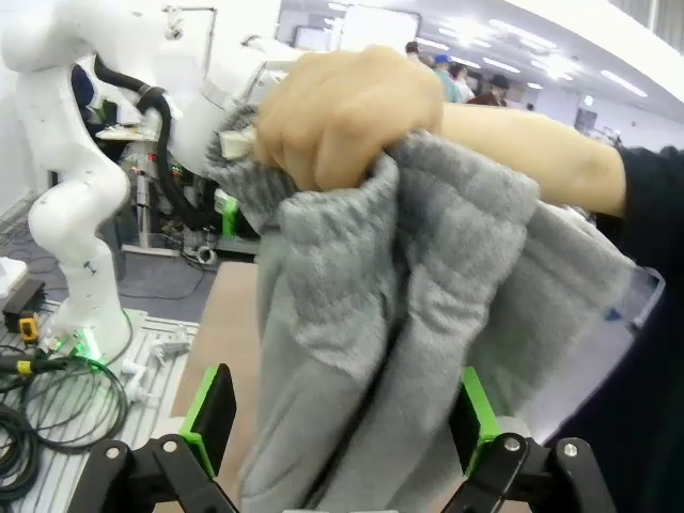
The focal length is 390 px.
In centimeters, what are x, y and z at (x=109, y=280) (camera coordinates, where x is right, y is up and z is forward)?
(-46.1, -2.6, 67.1)

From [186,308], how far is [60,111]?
1735mm

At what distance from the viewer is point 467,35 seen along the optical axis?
4.62 meters

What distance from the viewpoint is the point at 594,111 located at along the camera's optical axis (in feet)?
15.73

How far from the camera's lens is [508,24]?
12.897 ft

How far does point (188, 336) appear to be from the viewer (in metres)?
0.83

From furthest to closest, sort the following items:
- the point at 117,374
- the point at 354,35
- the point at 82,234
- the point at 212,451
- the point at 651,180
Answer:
the point at 354,35, the point at 117,374, the point at 82,234, the point at 651,180, the point at 212,451

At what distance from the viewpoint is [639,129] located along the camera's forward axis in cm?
455.2

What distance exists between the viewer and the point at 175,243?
265.3 centimetres

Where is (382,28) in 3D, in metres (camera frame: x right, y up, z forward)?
(0.455, 2.762, 3.881)

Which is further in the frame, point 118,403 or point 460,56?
point 460,56

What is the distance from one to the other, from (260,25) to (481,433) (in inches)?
164.02

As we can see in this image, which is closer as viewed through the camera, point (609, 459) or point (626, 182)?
point (626, 182)

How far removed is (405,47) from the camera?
12.445 feet

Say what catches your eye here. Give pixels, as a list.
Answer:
- pants [363,354]

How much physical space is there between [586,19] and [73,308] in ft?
16.14

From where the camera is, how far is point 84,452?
1.710 feet

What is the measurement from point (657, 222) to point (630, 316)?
3.46 m
